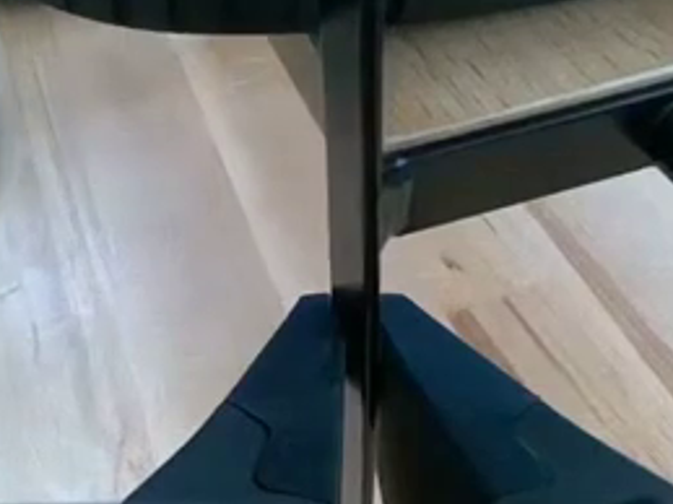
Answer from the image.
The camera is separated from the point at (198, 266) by 261 mm.
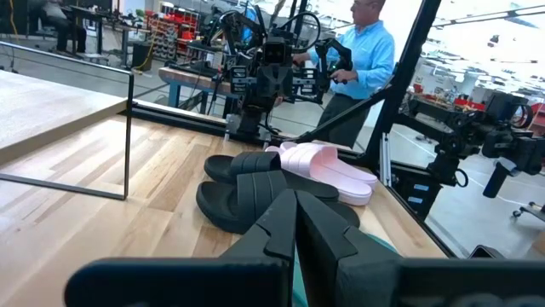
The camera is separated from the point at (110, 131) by 623 mm.
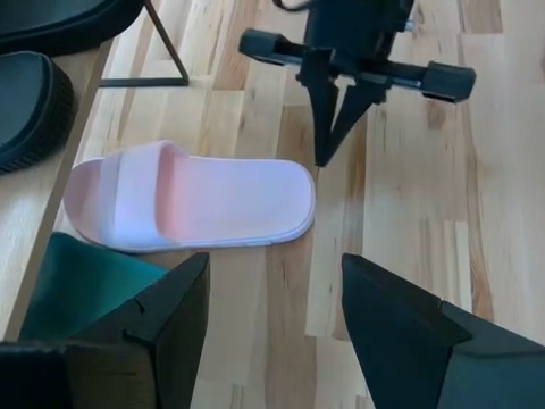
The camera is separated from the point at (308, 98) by 412 mm.
